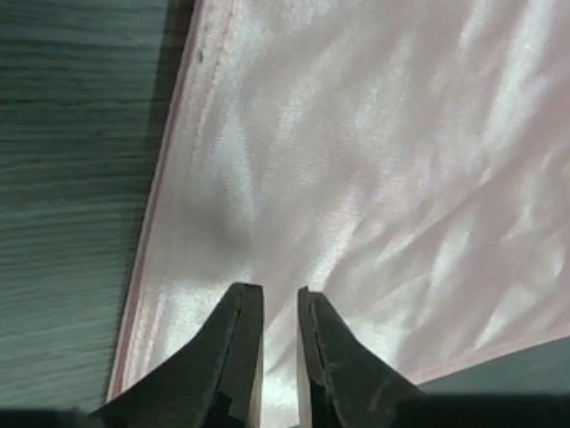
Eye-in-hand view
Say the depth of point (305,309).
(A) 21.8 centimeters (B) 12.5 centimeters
(B)
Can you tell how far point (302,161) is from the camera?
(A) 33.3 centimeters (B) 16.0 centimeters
(B)
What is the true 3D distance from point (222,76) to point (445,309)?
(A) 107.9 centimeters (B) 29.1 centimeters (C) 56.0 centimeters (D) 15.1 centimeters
(D)
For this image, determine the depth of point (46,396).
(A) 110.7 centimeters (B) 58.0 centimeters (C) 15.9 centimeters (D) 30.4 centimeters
(C)
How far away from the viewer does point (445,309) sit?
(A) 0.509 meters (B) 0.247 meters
(B)
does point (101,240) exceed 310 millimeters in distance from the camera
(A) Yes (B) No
(B)
